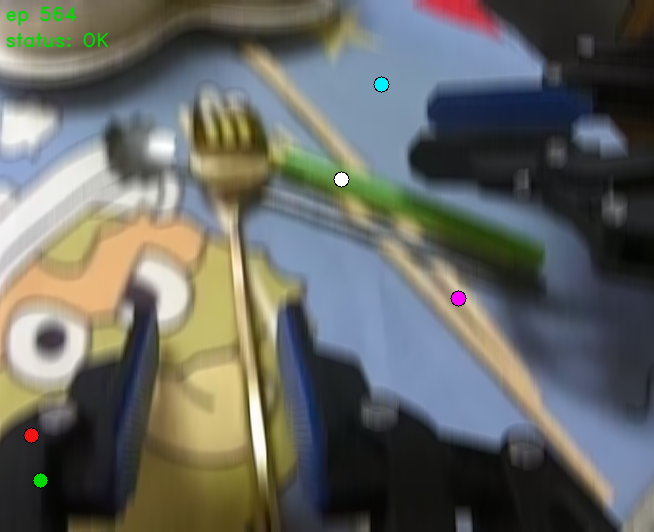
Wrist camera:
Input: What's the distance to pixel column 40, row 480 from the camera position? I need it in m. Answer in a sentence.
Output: Seen from the camera, pixel column 40, row 480 lies at a depth of 0.060 metres.
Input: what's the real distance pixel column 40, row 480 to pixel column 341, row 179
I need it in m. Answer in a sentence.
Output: The estimated distance from pixel column 341, row 179 to pixel column 40, row 480 is 0.140 metres.
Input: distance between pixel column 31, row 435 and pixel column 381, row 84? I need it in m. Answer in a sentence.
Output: The 3D distance between pixel column 31, row 435 and pixel column 381, row 84 comes to 0.204 metres.
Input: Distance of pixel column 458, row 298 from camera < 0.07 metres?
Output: no
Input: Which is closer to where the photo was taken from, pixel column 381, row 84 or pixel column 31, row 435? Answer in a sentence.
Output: Between pixel column 381, row 84 and pixel column 31, row 435, the one closer to the camera is pixel column 31, row 435.
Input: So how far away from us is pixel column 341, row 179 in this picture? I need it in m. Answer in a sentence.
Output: The scene depth at pixel column 341, row 179 is 0.176 metres.
